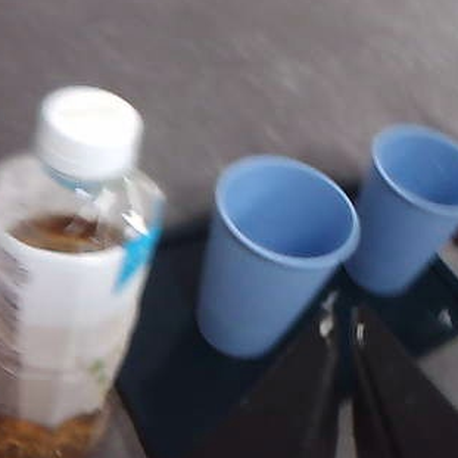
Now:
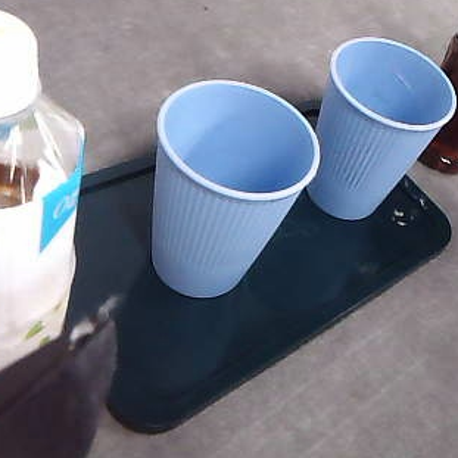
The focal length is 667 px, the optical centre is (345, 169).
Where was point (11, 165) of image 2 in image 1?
[98, 218]
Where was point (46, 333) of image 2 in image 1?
[105, 371]
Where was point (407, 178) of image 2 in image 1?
[438, 258]
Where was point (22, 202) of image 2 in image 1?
[106, 248]
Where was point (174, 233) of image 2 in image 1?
[221, 292]
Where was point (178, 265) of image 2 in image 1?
[221, 323]
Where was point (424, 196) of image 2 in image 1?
[454, 277]
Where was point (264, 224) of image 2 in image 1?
[303, 289]
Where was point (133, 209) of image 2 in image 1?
[184, 271]
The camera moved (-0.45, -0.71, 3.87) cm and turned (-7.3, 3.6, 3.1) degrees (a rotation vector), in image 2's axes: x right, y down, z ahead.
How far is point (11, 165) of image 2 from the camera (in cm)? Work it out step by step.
In image 1: (98, 218)
Lens distortion: small
Without the rotation = (98, 218) rotated by (7.3, -3.6, -3.1) degrees = (51, 148)
Disparity in x = 51 - 11 = 40 px
Pixels from centre = 51 - 345 = -294 px
Depth = (focal length * move right - pixels from centre * move ahead) / disparity = (667 * (-0.45) - (-294) * 3.87) / 40 = (-300.15 - (-1137.78)) / 40 = 837.63 / 40 = 20.9 cm
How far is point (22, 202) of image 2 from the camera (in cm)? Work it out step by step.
In image 1: (106, 248)
Lens distortion: small
Without the rotation = (106, 248) rotated by (7.3, -3.6, -3.1) degrees = (62, 178)
Disparity in x = 62 - 22 = 40 px
Pixels from centre = 62 - 345 = -283 px
Depth = (focal length * move right - pixels from centre * move ahead) / disparity = (667 * (-0.45) - (-283) * 3.87) / 40 = (-300.15 - (-1095.21)) / 40 = 795.06 / 40 = 19.9 cm
